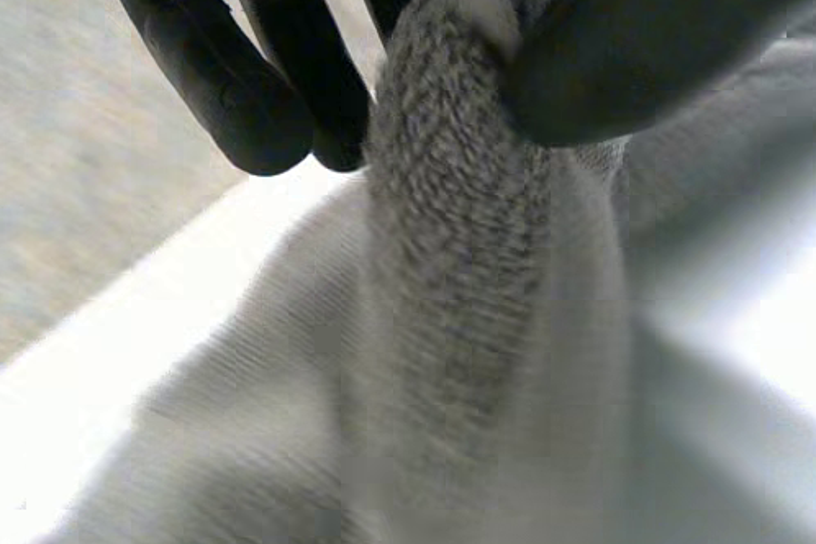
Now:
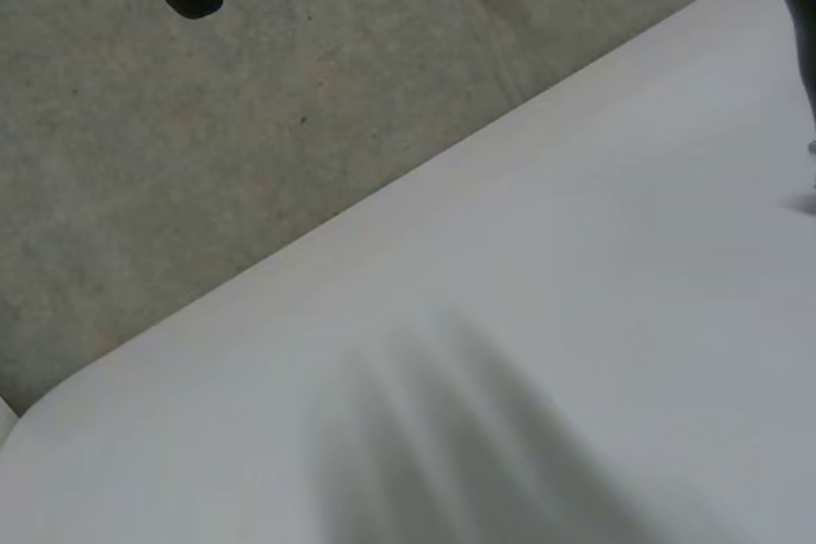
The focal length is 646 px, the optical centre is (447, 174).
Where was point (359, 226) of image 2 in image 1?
[156, 277]
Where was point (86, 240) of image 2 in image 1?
out of view
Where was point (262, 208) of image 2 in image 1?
[51, 266]
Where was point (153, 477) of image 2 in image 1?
out of view
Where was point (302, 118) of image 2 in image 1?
[83, 157]
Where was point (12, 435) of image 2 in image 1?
out of view
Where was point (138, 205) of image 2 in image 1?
out of view
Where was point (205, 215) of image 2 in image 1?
out of view
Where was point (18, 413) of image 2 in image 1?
out of view
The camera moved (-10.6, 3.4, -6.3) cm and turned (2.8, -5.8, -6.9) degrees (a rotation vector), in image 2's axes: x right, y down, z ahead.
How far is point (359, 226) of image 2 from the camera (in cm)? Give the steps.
Same point in image 1: (156, 277)
Lens distortion: small
Without the rotation = (156, 277) rotated by (-2.8, 5.8, 6.9) degrees = (218, 274)
Parallax in x = 218 - 359 = -141 px
Pixels from centre = 218 - 447 = -229 px
Depth = (focal length × move right - pixels from centre × move ahead) / parallax = (646 × (-10.6) - (-229) × (-6.3)) / (-141) = (-6847.6 - 1442.7) / (-141) = -8290.3 / (-141) = 58.8 cm
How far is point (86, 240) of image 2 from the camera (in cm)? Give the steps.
Same point in image 1: out of view, so can't triangulate
Depth ≈ 58.5 cm
